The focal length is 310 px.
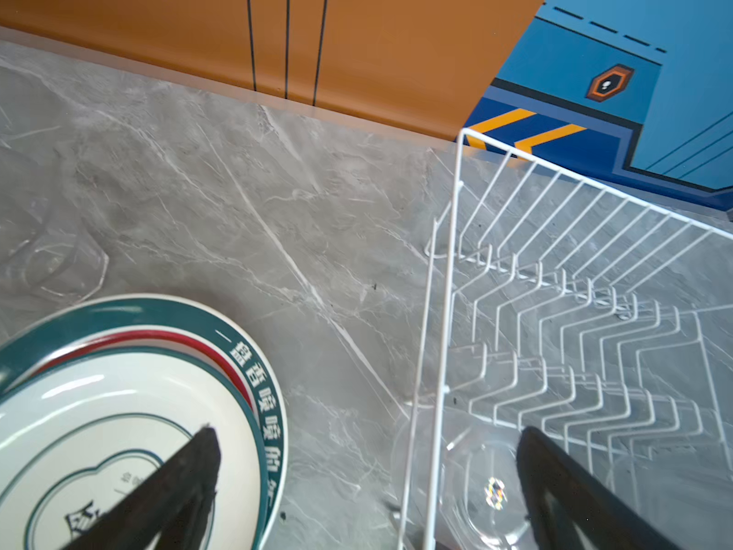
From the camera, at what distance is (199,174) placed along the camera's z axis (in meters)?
0.308

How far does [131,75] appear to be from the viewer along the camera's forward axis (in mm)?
325

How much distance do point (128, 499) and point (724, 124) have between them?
675mm

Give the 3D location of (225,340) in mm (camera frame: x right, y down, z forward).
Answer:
(-103, 45, 228)

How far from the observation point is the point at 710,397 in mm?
383

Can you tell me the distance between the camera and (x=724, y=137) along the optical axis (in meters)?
0.424

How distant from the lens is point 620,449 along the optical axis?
32.6cm

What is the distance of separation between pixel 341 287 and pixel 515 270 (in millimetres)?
211

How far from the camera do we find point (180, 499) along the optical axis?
0.074 metres

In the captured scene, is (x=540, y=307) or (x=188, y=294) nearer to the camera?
(x=188, y=294)

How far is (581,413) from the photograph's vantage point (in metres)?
0.330

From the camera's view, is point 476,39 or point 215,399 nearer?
point 215,399

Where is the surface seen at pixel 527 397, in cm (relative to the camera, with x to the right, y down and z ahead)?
(16.6, 11.8, 31.7)

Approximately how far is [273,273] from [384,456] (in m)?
0.182

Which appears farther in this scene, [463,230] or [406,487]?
[463,230]

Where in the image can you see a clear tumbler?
(489, 491)

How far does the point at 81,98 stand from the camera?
303 millimetres

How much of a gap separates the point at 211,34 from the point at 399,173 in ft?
0.805
